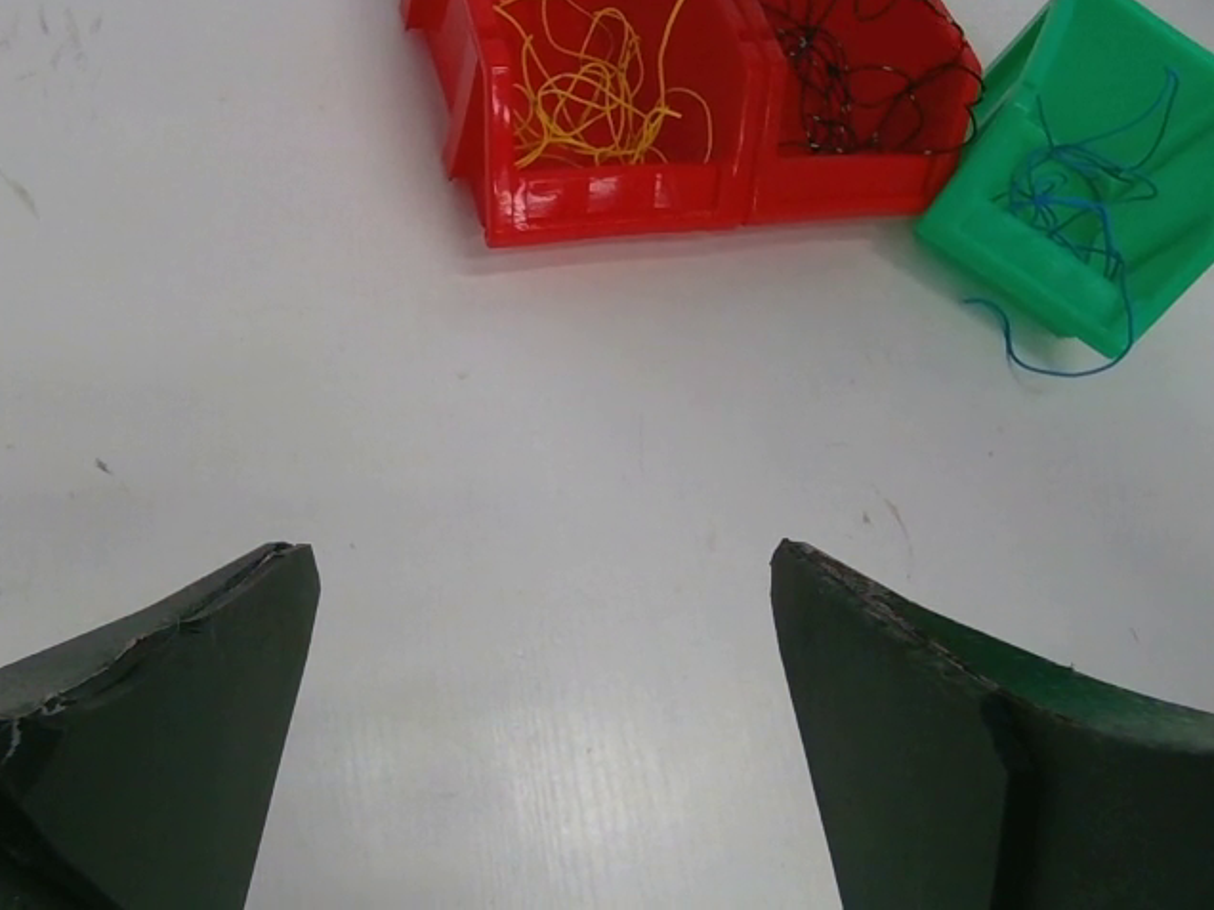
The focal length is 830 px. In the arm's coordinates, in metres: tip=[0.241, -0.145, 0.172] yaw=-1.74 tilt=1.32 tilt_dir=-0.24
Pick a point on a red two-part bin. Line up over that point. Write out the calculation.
Red two-part bin: at (552, 203)
Going straight down, the gripper lands at: (427, 694)
Gap right in the image ≈ 0.033 m
Gap up in the image ≈ 0.188 m
Image right, in the arm's axes = (cos(yaw), sin(yaw)) = (cos(-1.74), sin(-1.74)) = (-0.168, -0.986)
Image up, in the arm's axes = (-sin(yaw), cos(yaw)) = (0.986, -0.168)
Move = gap right × image right + gap up × image up = 0.033 × (-0.168, -0.986) + 0.188 × (0.986, -0.168) = (0.180, -0.064) m
New position = tip + move = (0.241, -0.145) + (0.180, -0.064) = (0.421, -0.209) m
Distance to move = √(0.180² + (-0.064)²) = 0.191 m
Lined up before the move (within 0.02 m)? 0.191 ≥ 0.02, so no
